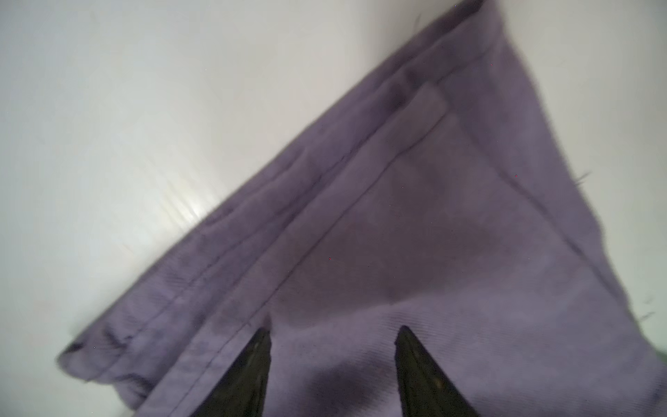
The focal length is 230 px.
From the lens, the point at (55, 284) is about 9.7 cm away.
From the lens, the point at (608, 183) is about 11.6 cm away.
From the lens, the cloth at (432, 216) is about 10.7 cm away.
From the lens, the point at (275, 122) is about 9.4 cm away.
From the lens, the point at (359, 183) is about 10.1 cm away.
From the lens, the point at (204, 324) is about 10.4 cm away.
A straight line from the cloth at (432, 216) to the point at (275, 122) would be 7.9 cm long.
The point at (55, 284) lies at a distance from the point at (359, 183) of about 13.3 cm.
